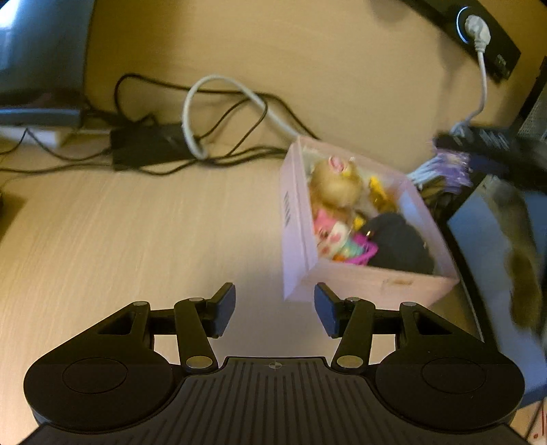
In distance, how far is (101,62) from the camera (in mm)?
228

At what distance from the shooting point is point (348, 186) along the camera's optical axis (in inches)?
10.24

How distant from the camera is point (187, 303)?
9.6 cm

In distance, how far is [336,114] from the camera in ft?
1.071

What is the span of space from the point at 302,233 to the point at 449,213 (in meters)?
0.314

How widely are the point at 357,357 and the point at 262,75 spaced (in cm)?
31.7

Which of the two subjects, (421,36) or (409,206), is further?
(409,206)

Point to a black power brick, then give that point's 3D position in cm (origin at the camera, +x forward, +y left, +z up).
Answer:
(147,147), at (26.4, 14.8, 9.0)

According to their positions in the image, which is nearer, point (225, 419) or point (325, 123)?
point (225, 419)

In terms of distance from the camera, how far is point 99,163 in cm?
25.3

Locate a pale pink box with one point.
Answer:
(296, 236)

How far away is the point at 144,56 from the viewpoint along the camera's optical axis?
9.43 inches

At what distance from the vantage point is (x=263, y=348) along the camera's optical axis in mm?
191

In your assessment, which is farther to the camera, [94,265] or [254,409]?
[94,265]

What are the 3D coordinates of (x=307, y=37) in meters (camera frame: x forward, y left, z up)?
(0.245, -0.040, 0.226)

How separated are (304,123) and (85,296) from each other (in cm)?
33.1

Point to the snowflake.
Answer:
(448, 166)

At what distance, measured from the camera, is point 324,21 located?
228mm

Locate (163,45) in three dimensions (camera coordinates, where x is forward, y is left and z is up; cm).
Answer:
(23.4, 13.5, 22.0)

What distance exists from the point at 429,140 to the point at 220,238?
36.7 cm
